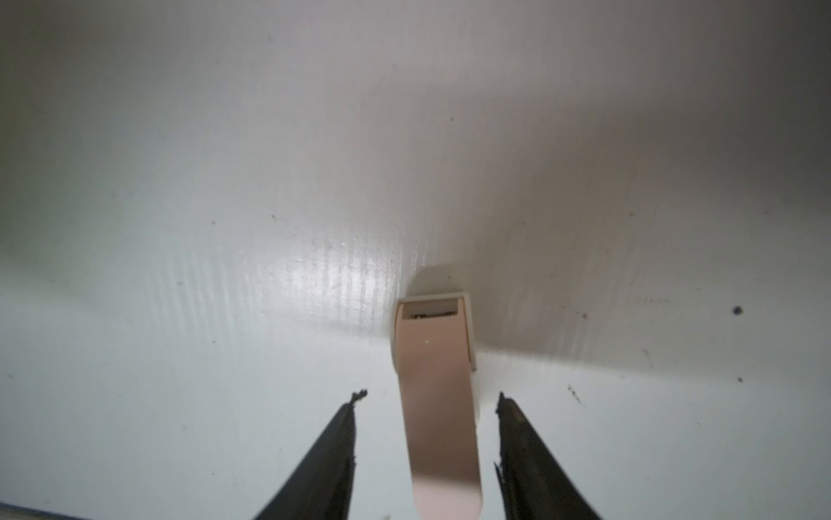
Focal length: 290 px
fingertip aim correction toward the pink stapler @ (433,360): right 0.003m / up 0.023m
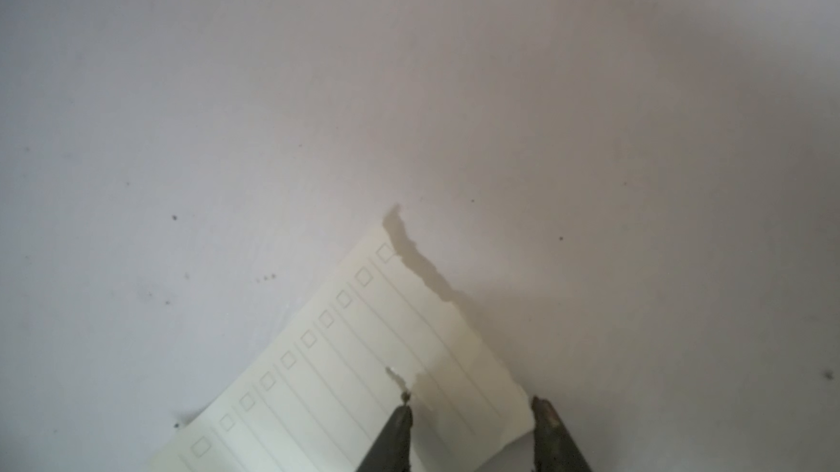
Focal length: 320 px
fingertip aim correction toward the lined cream receipt @ (347,388): left 0.039m / up 0.003m
